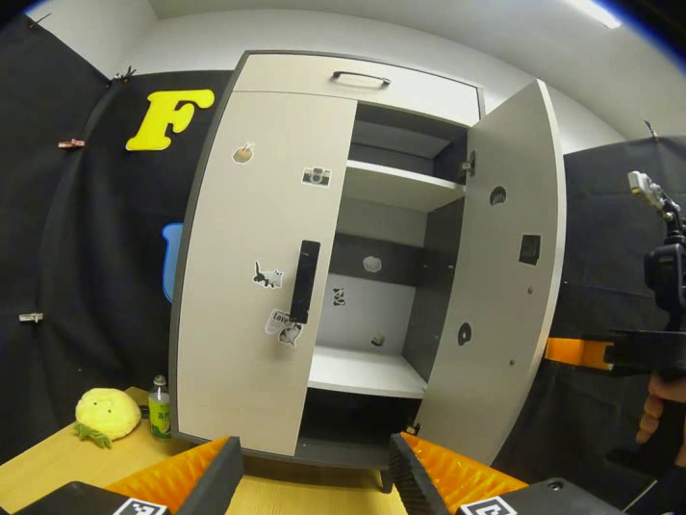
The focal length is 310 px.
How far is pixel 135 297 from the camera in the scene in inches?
32.91

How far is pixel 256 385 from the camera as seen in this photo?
0.510m

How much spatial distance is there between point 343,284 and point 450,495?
2.509ft

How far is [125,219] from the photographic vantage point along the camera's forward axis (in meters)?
0.833

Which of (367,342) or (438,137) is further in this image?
(367,342)

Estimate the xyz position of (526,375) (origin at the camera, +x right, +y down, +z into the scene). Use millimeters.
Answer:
(209, 139, 274)

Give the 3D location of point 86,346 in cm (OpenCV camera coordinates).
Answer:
(-92.7, 33.1, 78.2)

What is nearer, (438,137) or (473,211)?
(473,211)

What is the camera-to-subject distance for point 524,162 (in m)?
0.348

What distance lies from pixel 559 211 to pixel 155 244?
1014mm

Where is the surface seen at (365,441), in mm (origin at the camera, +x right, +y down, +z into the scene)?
(68, 526, 653)

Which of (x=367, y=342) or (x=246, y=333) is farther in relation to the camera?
(x=367, y=342)

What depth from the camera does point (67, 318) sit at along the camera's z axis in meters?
0.753

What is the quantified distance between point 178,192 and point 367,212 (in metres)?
0.596

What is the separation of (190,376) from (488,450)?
0.534m

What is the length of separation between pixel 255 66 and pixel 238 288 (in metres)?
0.551

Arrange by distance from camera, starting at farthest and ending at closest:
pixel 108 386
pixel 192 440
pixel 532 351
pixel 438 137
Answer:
pixel 108 386
pixel 438 137
pixel 192 440
pixel 532 351

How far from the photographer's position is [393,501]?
1.674 feet

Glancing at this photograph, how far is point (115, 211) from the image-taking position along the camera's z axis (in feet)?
2.700

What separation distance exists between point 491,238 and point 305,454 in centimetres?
62.0

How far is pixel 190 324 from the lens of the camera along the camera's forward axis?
49.9 cm

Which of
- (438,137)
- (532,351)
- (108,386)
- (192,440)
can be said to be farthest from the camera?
(108,386)

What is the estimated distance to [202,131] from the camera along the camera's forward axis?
88.8 centimetres
